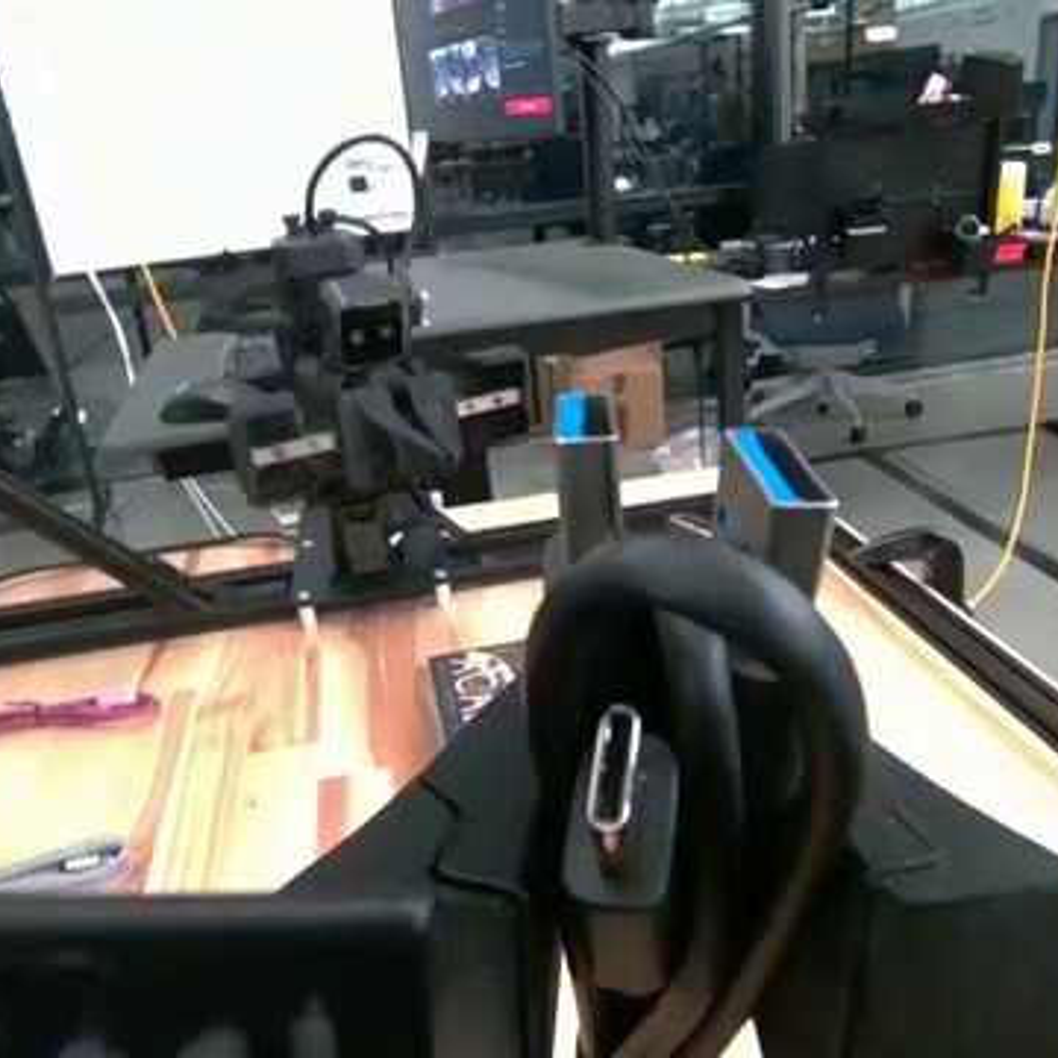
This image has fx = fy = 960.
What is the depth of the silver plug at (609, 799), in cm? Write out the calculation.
True size ≈ 1.1 cm
Opposite edges: (602, 850), (622, 707)
Size in pixels = √((622 − 602)² + (850 − 707)²) = 144 px
Distance = focal length × true size ÷ size in pixels = 960 × 1.1 ÷ 144 = 7.3 cm
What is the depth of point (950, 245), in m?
2.255
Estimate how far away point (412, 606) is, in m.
0.744
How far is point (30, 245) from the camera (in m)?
2.900
